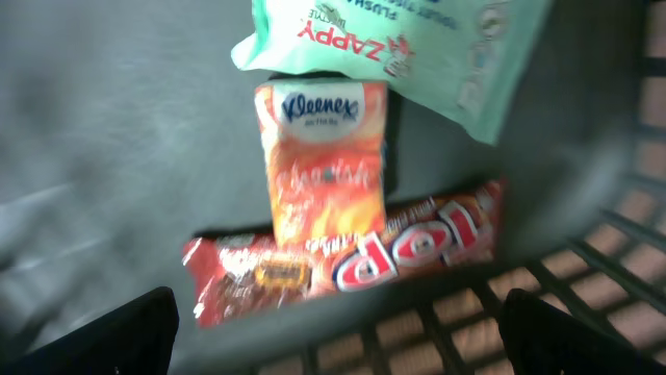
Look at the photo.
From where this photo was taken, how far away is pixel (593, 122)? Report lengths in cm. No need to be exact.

19 centimetres, roughly.

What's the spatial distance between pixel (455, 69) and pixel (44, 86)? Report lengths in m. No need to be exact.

Around 0.17 metres.

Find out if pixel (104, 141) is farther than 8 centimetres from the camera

Yes.

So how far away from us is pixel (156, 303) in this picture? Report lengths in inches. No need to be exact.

Depth: 3 inches.

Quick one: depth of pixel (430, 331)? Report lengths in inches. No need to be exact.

It's roughly 7 inches from the lens.

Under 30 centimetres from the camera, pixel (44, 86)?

Yes.

